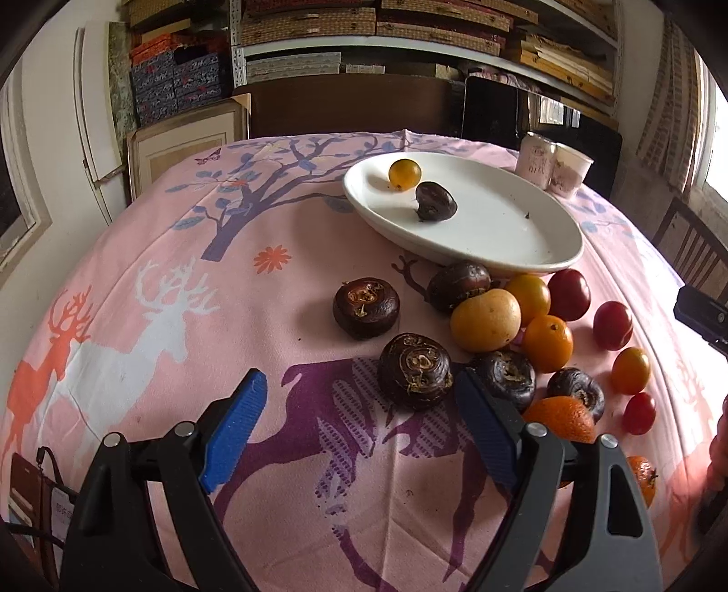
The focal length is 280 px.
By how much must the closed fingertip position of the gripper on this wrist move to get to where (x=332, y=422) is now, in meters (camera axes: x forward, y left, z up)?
(0.003, 0.014, -0.028)

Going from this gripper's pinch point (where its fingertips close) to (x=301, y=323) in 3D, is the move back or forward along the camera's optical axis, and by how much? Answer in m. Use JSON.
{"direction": "forward", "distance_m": 0.045}

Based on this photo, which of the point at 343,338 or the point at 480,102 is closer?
the point at 343,338

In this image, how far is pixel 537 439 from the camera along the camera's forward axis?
0.062 m

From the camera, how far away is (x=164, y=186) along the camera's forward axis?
1.148 ft

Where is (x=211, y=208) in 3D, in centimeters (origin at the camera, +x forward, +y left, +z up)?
(28.7, 17.6, 10.8)

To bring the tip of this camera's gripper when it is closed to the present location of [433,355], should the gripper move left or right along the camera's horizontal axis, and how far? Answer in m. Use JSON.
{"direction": "right", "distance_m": 0.038}

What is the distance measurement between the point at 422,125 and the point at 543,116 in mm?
1803

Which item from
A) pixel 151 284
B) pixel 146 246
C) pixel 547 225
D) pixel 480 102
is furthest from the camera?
pixel 480 102

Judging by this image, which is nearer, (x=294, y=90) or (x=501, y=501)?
(x=501, y=501)

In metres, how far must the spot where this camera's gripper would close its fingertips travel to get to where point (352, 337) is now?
0.042

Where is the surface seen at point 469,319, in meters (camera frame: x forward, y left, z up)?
(0.143, -0.059, -0.011)

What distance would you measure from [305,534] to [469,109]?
47.85 inches

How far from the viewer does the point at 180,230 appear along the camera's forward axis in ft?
0.835

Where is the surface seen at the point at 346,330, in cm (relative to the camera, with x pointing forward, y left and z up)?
(16.5, 0.8, -1.8)

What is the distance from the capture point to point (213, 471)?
0.060m

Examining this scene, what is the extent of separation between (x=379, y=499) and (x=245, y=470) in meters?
0.066

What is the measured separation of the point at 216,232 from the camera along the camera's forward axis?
0.250m

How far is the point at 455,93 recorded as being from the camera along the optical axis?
33.81 inches

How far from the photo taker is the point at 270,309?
183 millimetres

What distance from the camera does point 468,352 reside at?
16.1 centimetres

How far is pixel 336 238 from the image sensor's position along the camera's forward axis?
23.8 cm

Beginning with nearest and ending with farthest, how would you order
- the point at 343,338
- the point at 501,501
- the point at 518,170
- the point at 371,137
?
the point at 501,501 → the point at 343,338 → the point at 518,170 → the point at 371,137

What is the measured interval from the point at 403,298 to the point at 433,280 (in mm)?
30

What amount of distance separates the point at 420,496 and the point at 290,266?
0.590 ft

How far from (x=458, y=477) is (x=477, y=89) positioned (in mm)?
1192

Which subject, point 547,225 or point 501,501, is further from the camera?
point 547,225
